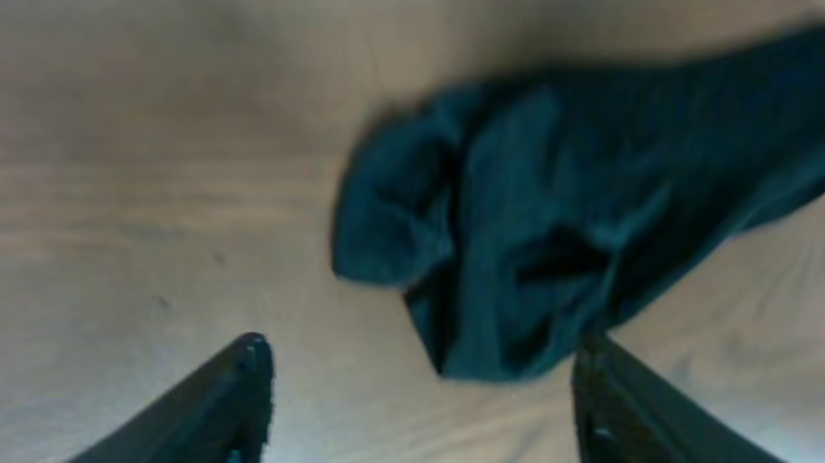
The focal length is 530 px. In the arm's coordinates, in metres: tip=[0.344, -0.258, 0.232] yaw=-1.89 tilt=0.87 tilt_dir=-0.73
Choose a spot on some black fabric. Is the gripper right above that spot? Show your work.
Black fabric: at (544, 195)
Going straight down, the gripper lands at: (228, 349)
Offset right in the image ~ 0.193 m
Offset up in the image ~ 0.104 m
Image right, in the arm's axes = (cos(yaw), sin(yaw)) = (cos(-1.89), sin(-1.89)) = (-0.314, -0.949)
Image up, in the arm's axes = (-sin(yaw), cos(yaw)) = (0.949, -0.314)
Move = offset right * image right + offset up * image up = 0.193 * (-0.314, -0.949) + 0.104 * (0.949, -0.314) = (0.038, -0.216) m
Target = tip + move = (0.344, -0.258) + (0.038, -0.216) = (0.382, -0.474) m
Distance to move = sqrt(0.038**2 + (-0.216)**2) = 0.219 m
Lined up (within 0.02 m)? 0.219 >= 0.02, so no
